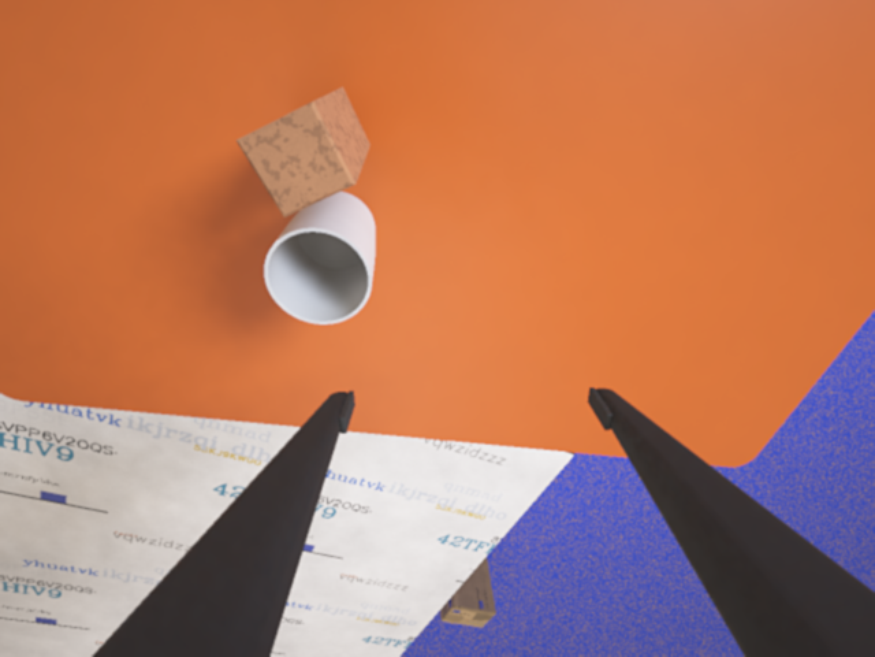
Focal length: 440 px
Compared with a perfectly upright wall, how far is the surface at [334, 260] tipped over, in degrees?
88°

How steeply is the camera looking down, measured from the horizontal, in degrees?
58°

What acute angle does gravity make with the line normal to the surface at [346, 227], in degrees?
90°

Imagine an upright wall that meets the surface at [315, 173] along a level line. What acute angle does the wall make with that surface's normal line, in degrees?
0°

